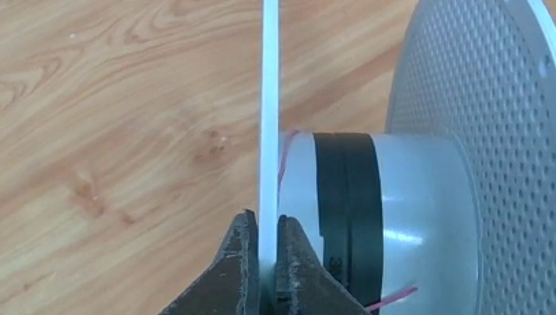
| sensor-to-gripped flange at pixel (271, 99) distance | 0.12 metres |
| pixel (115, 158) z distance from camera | 0.39 metres |
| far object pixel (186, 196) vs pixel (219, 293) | pixel (186, 196) |
